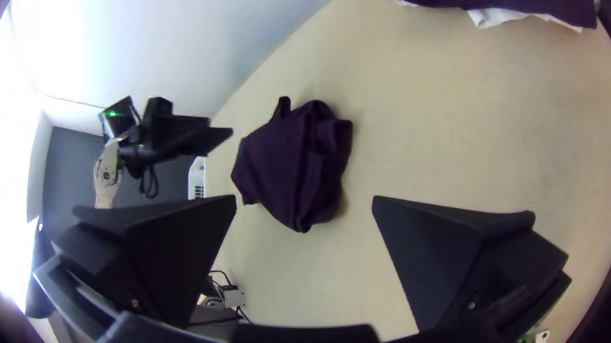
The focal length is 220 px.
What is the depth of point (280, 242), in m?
0.421
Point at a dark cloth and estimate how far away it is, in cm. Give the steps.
Position in the image: (293, 154)
Endpoints: (276, 219), (310, 101)
Size in pixels = √((310 - 276)² + (219 - 101)²) = 123 px
Actual size ≈ 21.2 cm
Distance from the camera = focal length × actual size / size in pixels = 220 × 21.2 / 123 = 37.9 cm
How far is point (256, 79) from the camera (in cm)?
62.8
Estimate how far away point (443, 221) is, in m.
0.053
